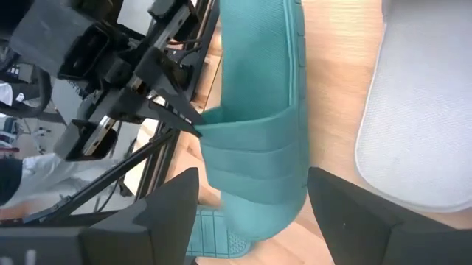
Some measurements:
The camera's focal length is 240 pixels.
**Question:** Figure out the distance from the fingertips to the light grey slide. Reply in plain English.
**Answer:** 0.119 metres in a straight line.

